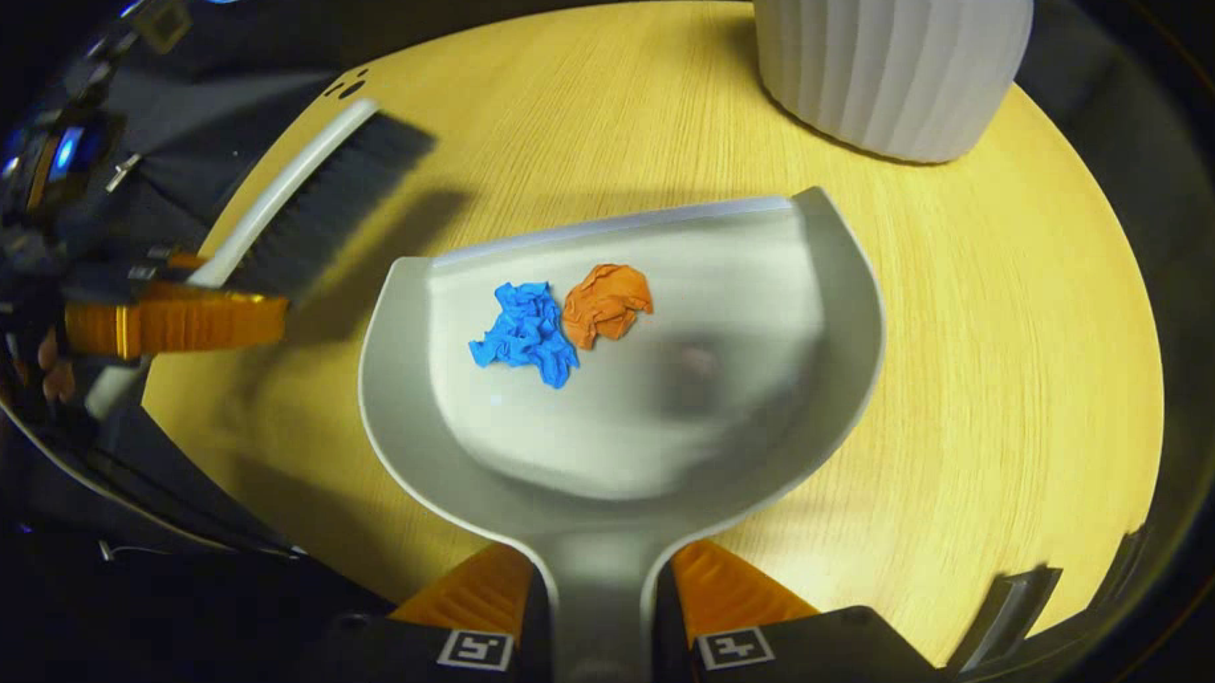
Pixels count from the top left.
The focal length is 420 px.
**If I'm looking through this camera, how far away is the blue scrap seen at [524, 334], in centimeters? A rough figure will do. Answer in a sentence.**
From where the picture was taken, the blue scrap seen at [524, 334] is about 19 centimeters away.

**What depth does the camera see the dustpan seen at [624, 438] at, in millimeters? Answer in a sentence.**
The distance between the lens and the dustpan seen at [624, 438] is 162 millimeters.

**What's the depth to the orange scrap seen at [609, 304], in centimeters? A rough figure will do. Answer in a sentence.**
Along the camera's viewing axis, the orange scrap seen at [609, 304] is 18 centimeters out.

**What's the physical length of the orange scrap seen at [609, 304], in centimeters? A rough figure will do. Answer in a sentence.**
End to end, the orange scrap seen at [609, 304] spans about 4 centimeters.

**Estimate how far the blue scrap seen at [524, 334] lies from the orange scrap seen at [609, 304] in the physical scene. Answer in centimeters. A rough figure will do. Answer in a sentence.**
The estimated distance from the blue scrap seen at [524, 334] to the orange scrap seen at [609, 304] is 4 centimeters.

